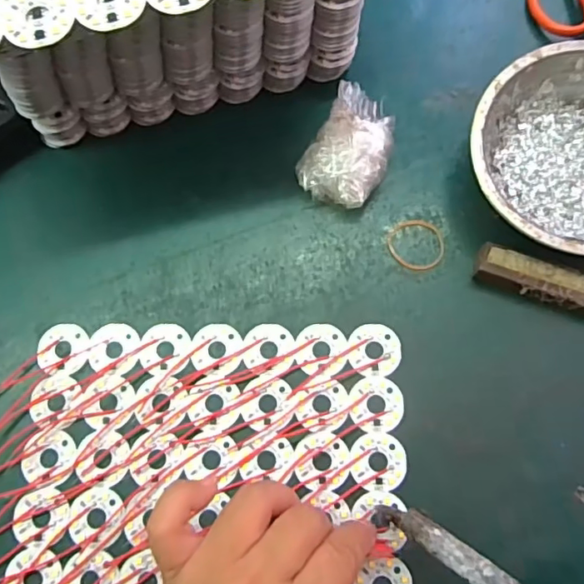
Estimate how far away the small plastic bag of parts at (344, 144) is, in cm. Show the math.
Endpoints: (376, 102), (323, 203)
Physical size ≈ 7.1 cm
Size in pixels = √((376 - 323)² + (203 - 102)²) = 114 px
Focal length ≈ 540 px
Distance from the camera = focal length × physical size / size in pixels = 540 × 7.1 / 114 = 33.6 cm
